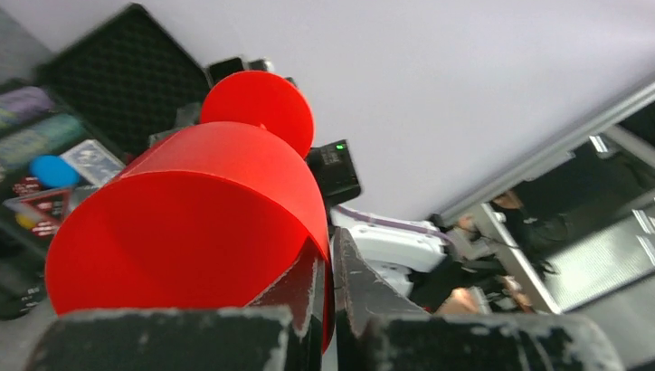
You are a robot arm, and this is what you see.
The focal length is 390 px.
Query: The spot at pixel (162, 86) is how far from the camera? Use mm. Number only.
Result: 673
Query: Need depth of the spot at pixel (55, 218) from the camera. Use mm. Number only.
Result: 476
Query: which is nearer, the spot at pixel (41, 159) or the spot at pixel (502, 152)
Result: spot at pixel (41, 159)
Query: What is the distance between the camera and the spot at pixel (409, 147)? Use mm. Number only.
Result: 797
